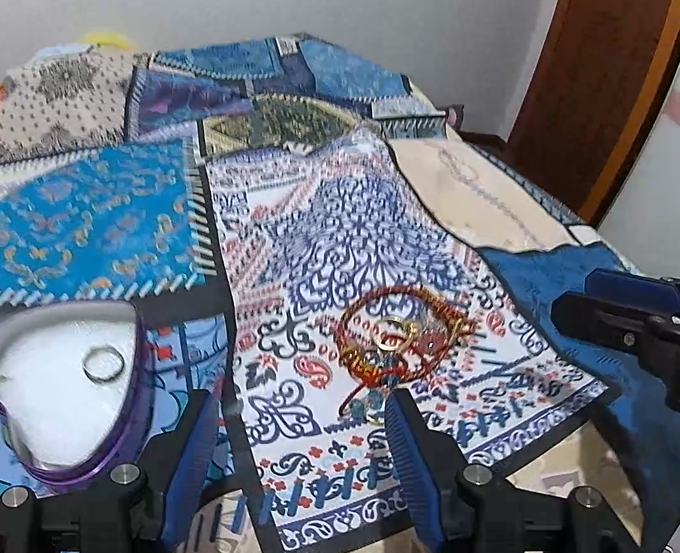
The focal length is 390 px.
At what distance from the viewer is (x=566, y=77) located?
1551 mm

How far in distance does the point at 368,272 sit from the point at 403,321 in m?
0.032

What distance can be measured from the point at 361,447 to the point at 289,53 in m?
0.791

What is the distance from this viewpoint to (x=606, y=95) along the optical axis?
134.2 cm

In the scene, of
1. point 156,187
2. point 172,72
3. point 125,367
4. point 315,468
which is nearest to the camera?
point 315,468

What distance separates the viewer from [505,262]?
0.815ft

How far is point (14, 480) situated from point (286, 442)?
14.0 centimetres

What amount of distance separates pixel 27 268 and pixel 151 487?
226mm

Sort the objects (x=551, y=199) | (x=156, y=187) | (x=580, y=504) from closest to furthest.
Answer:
1. (x=580, y=504)
2. (x=156, y=187)
3. (x=551, y=199)

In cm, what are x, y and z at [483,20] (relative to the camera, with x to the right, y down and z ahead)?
(72.9, -125.3, 153.1)

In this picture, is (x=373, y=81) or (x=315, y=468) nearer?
(x=315, y=468)

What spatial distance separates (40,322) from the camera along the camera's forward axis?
0.539 ft

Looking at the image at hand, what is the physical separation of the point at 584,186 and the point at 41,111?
6.432 ft

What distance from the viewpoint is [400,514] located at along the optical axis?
0.380 ft

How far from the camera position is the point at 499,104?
1981mm

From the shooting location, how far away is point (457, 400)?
0.162 m

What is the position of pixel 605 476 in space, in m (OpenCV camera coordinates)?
(0.114, 0.080, 0.120)

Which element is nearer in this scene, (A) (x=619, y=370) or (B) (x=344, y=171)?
(A) (x=619, y=370)

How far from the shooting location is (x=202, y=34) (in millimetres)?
1162

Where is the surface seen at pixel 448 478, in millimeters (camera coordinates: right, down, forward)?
(25, 44, 76)

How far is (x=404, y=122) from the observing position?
0.605 metres

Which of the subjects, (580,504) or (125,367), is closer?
(580,504)

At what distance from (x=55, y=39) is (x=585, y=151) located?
2218 mm
